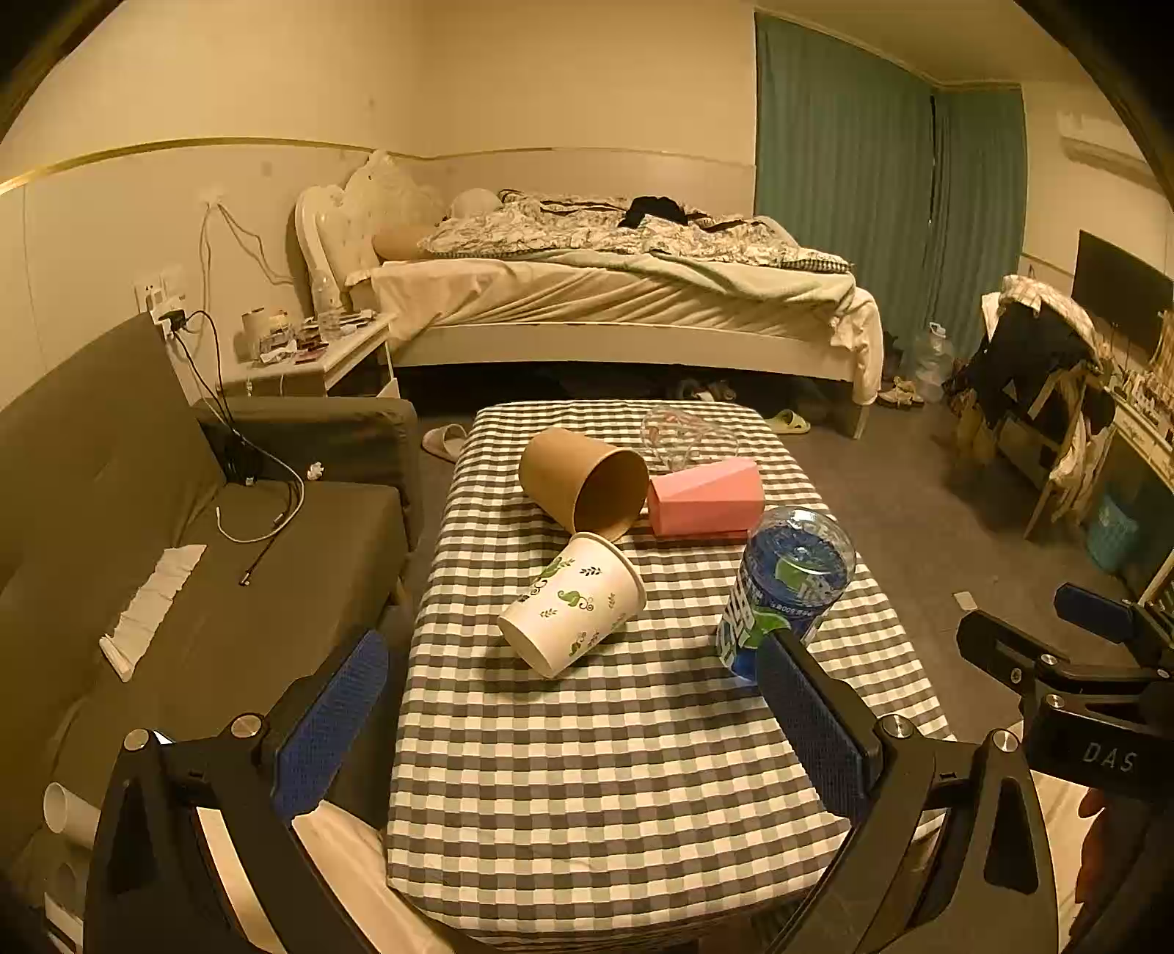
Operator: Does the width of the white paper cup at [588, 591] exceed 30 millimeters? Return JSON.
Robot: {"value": true}
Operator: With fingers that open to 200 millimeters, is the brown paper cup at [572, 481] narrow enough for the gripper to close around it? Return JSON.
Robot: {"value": true}
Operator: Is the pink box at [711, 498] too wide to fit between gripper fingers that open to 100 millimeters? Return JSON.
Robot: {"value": false}
